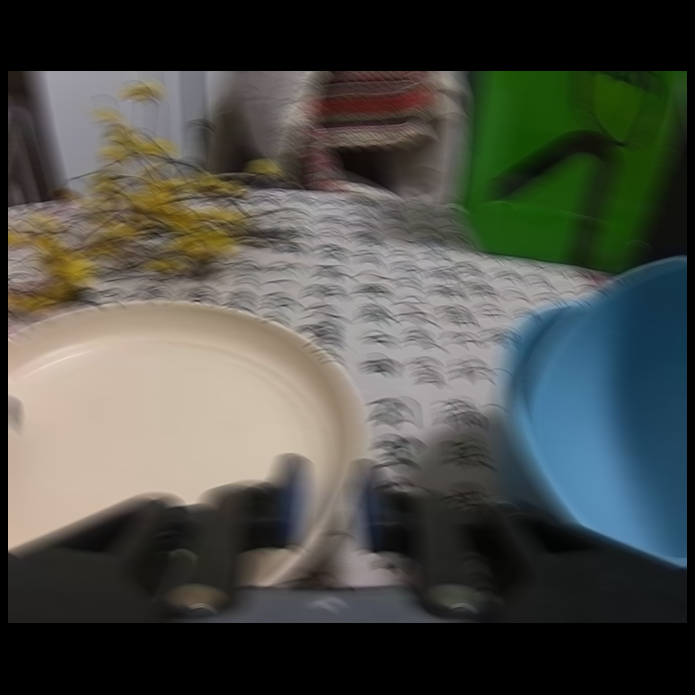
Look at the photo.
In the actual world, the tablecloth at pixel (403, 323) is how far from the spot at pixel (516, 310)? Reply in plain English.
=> ~0.097 m
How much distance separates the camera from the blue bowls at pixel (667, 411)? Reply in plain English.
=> Maybe 0.182 m.
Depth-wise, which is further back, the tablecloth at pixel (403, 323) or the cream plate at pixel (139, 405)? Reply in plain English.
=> I think the tablecloth.
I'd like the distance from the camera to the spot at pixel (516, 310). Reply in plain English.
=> The camera is 0.322 m from the spot at pixel (516, 310).
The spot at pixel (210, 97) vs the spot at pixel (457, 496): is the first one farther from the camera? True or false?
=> True
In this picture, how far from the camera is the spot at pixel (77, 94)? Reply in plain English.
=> It's about 0.977 m away.
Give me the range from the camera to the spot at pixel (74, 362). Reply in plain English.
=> Roughly 0.201 m from the viewpoint.
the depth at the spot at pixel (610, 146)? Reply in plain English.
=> 0.311 m, roughly.
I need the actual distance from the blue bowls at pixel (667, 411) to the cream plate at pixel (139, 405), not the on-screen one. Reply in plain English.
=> I'd say 0.266 m.
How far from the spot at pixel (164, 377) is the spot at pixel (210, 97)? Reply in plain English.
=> It's about 1.557 m.
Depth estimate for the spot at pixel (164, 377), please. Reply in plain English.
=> Estimated at 0.204 m.
